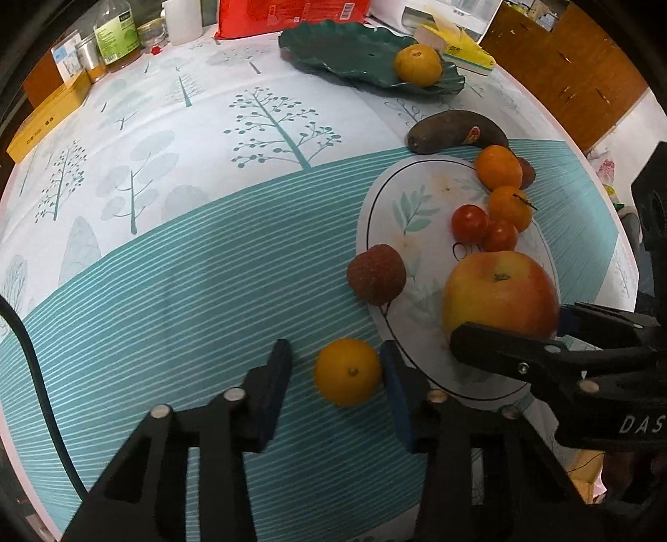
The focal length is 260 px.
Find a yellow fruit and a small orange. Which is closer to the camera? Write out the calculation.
Yellow fruit: pixel (348, 373), depth ≈ 9.5 cm
Small orange: pixel (496, 164), depth ≈ 16.4 cm
Comparison: 9.5 < 16.4
Closer: yellow fruit
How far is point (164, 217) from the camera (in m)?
0.14
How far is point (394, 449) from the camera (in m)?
0.12
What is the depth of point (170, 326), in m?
0.12
